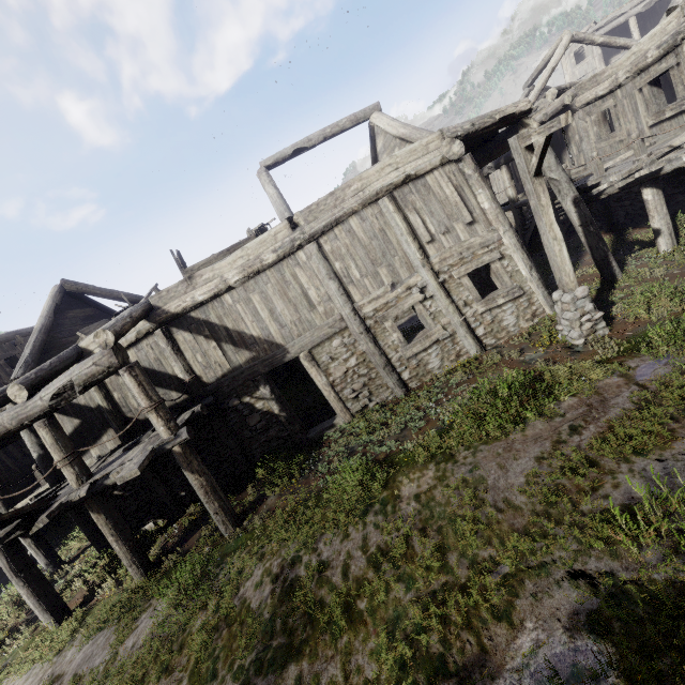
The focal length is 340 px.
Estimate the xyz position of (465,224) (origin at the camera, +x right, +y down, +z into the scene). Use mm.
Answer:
(3377, -3259, 9438)

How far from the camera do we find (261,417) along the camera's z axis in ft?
32.5

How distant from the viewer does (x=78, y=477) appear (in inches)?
300

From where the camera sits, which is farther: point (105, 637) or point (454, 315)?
point (454, 315)

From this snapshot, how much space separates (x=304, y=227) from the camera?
365 inches

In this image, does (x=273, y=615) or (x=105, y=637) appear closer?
(x=273, y=615)

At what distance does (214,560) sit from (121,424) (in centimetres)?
483

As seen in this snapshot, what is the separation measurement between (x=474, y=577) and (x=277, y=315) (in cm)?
730

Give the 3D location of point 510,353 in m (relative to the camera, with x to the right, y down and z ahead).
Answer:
(4.41, 0.30, 9.02)

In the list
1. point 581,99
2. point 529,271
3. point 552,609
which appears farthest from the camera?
point 581,99

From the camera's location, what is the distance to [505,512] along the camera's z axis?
4.95 meters

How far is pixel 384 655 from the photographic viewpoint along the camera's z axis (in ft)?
13.1

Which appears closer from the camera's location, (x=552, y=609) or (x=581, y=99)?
(x=552, y=609)

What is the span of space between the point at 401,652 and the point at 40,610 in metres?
8.96

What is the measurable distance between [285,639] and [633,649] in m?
4.11

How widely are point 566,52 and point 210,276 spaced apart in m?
36.0

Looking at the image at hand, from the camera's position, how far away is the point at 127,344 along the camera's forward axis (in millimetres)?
9320

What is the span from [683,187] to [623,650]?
548 inches

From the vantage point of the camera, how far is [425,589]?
14.8 feet

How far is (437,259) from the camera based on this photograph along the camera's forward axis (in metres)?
9.52

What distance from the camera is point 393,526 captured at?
18.5 ft

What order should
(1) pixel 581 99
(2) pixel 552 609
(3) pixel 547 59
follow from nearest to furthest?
(2) pixel 552 609
(1) pixel 581 99
(3) pixel 547 59

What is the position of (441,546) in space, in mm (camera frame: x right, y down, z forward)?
(1433, 2951, 4957)
